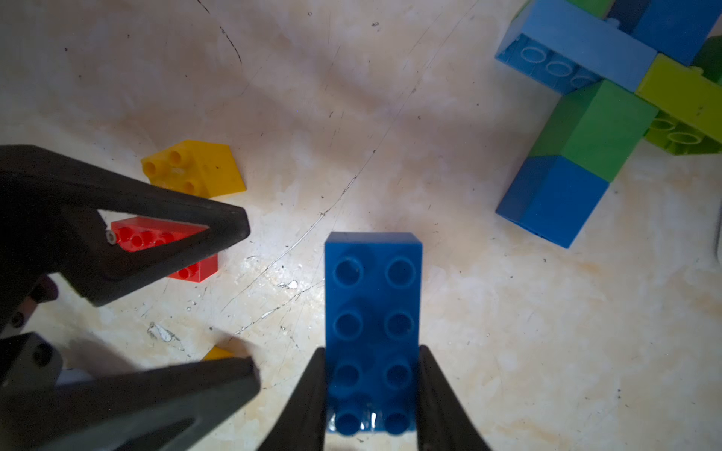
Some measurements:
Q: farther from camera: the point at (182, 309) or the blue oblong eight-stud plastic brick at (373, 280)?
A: The point at (182, 309)
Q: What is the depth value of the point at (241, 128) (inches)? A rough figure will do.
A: 7 inches
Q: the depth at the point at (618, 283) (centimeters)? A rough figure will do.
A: 17 centimeters
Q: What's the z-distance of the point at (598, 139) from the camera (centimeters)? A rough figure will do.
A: 13 centimeters
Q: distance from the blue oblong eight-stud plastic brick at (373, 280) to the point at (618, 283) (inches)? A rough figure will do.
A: 8 inches
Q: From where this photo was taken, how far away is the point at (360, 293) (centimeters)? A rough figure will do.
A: 8 centimeters
